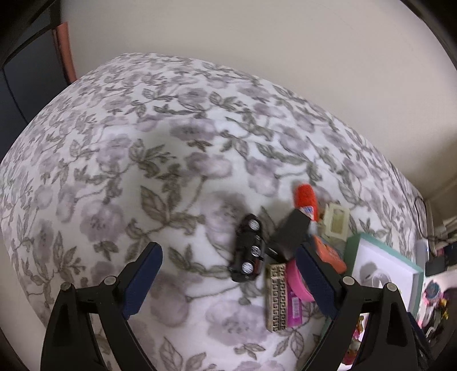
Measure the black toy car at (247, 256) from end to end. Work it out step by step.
Actual size ≈ 6.8 cm
Edges: (241, 282), (257, 217)
Size in pixels = √((257 − 241)² + (282 − 217)²) = 67 px
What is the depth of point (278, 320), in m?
0.15
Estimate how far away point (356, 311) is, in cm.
4.4
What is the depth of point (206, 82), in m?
0.34
